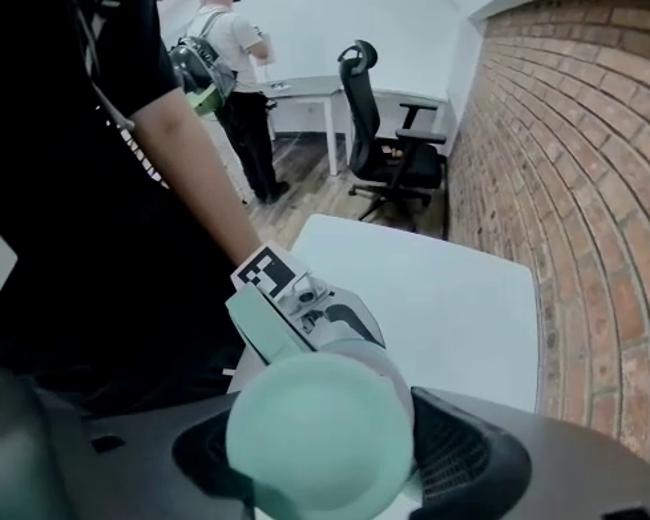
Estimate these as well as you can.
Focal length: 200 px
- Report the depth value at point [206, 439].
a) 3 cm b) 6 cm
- b
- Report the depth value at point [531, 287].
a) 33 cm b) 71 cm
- a
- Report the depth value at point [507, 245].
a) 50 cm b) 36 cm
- a
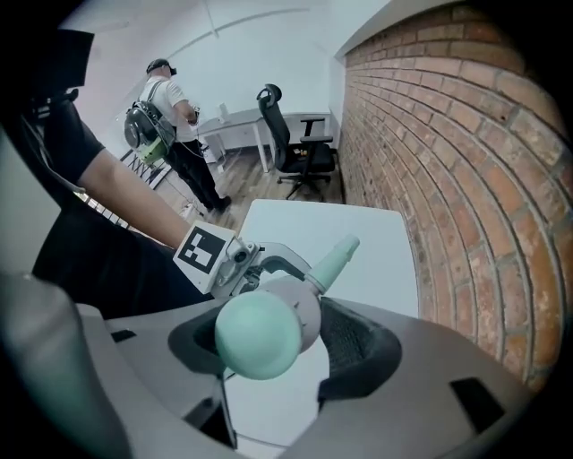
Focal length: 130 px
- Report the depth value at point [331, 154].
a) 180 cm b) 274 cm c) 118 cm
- c
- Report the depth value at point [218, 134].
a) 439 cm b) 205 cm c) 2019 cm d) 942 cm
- b
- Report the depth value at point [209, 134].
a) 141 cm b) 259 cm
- a
